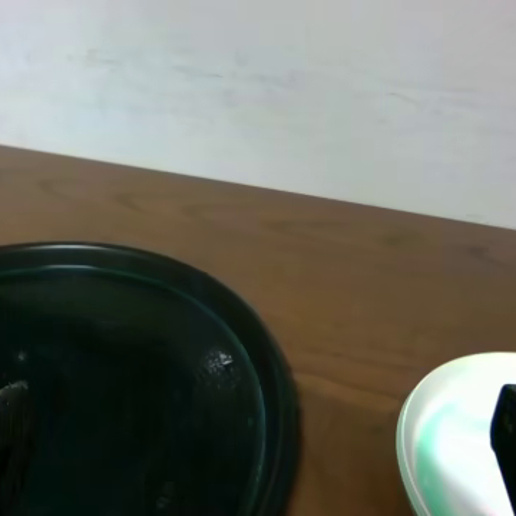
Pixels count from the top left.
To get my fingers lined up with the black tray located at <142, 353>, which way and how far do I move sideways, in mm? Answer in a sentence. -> The TCP must translate sideways to align with the black tray located at <142, 353>, by 83 mm left.
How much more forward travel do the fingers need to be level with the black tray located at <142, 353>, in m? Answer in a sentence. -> The forward distance from the fingertips along the tool axis to the black tray located at <142, 353> is 0.205 m.
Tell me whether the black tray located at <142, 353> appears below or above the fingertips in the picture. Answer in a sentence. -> The black tray located at <142, 353> appears above the fingertips in the picture.
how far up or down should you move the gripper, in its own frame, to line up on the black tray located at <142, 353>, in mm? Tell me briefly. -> You'd move 133 mm down.
